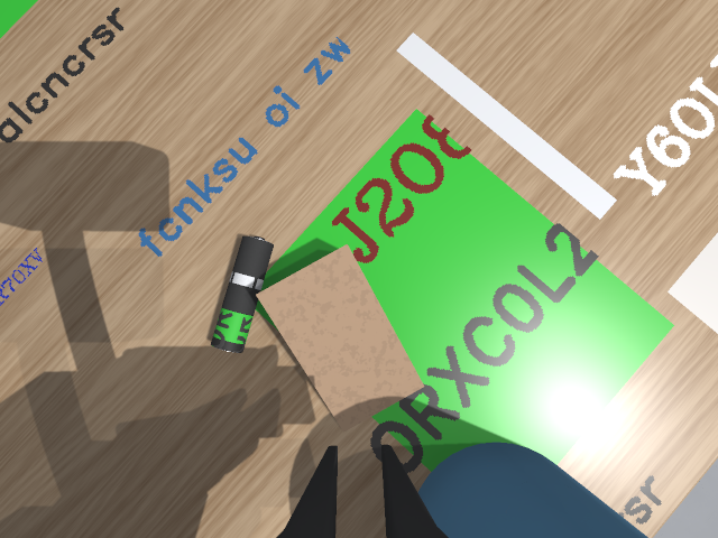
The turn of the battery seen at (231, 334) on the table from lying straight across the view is 75 deg.
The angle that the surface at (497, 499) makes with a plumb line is 0 deg.
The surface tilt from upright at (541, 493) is 0 deg.
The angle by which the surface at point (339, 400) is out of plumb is 65 deg.
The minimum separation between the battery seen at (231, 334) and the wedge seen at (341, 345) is 4 mm.
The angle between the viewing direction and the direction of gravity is 6 deg.
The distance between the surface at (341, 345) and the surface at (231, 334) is 47 mm.
